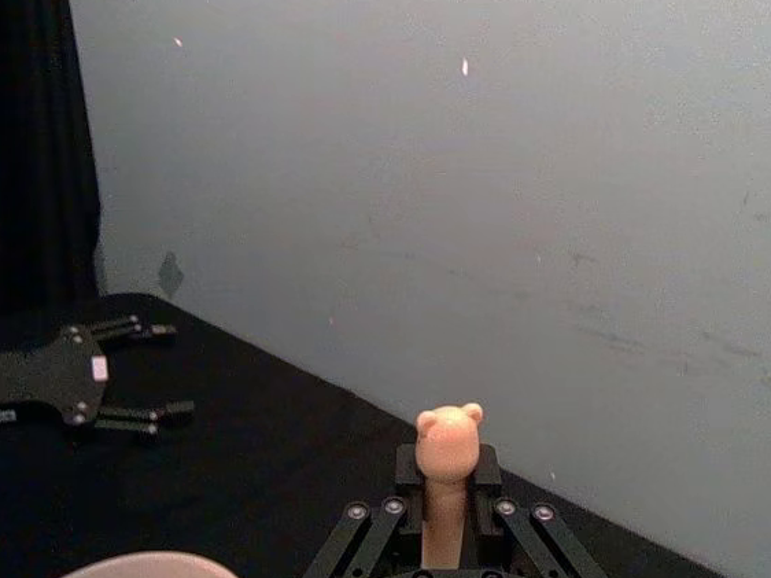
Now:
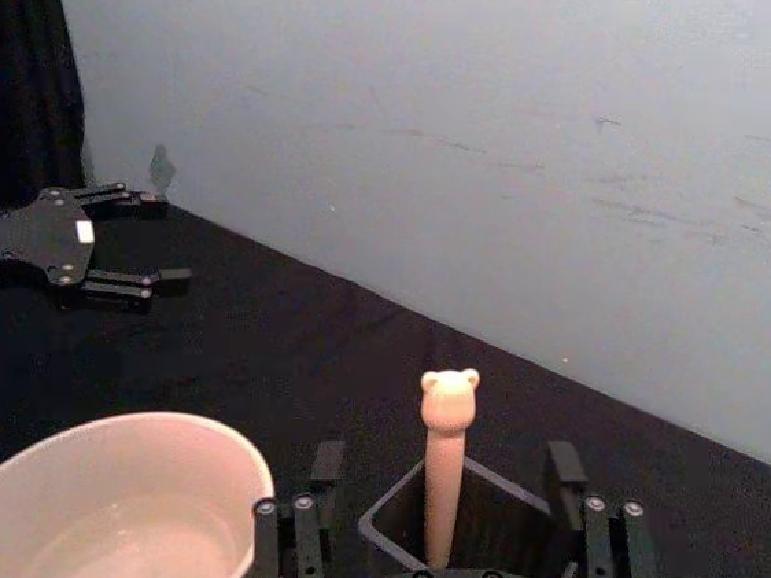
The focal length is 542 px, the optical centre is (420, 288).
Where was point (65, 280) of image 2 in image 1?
[78, 420]
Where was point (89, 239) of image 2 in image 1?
[103, 376]
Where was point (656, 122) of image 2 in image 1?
[626, 261]
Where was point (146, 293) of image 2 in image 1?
[153, 428]
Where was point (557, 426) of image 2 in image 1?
hidden
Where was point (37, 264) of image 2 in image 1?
[54, 404]
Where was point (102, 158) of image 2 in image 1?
[114, 263]
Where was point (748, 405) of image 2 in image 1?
[731, 528]
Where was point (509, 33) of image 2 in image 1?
[492, 176]
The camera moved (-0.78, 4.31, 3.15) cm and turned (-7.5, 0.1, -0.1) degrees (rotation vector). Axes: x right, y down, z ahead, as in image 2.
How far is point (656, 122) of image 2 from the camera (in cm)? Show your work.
Same point in image 1: (626, 261)
Lens distortion: small
Corrected for the turn = (626, 261) rotated by (7.5, -0.1, 0.1) degrees = (628, 189)
Disparity in y = 189 - 122 = 67 px
Pixels from centre = 189 - 288 = -99 px
Depth = (focal length * move down - pixels from centre * move ahead) / disparity = (542 * 4.31 - (-99) * 3.15) / 67 = (2336.02 - (-311.85)) / 67 = 2647.87 / 67 = 39.5 cm
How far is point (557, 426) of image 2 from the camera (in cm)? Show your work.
Same point in image 1: hidden, so can't triangulate
Estimated depth ≈ 42.1 cm
